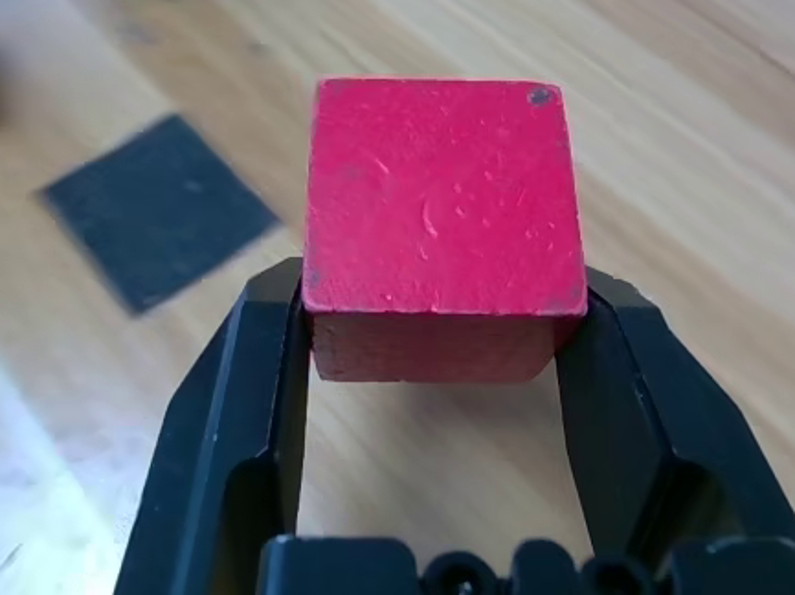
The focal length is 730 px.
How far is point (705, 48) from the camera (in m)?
0.258
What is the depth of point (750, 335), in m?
0.197
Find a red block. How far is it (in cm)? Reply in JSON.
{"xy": [445, 272], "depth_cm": 10.3}
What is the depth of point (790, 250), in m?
0.212
